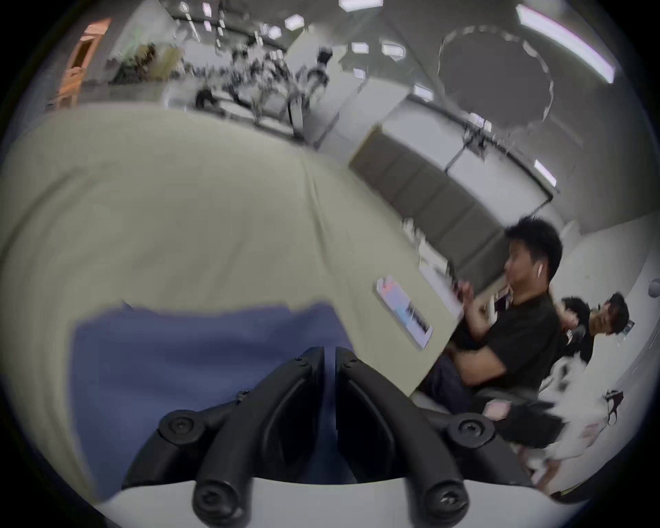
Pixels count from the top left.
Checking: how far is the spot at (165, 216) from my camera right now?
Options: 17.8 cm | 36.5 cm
17.8 cm
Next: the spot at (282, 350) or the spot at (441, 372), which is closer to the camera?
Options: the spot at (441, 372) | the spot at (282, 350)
the spot at (282, 350)
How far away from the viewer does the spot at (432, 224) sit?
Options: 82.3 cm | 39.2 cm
82.3 cm
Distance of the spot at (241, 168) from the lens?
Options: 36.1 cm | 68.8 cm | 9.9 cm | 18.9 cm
36.1 cm
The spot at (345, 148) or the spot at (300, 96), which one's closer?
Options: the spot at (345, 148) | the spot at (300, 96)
the spot at (300, 96)
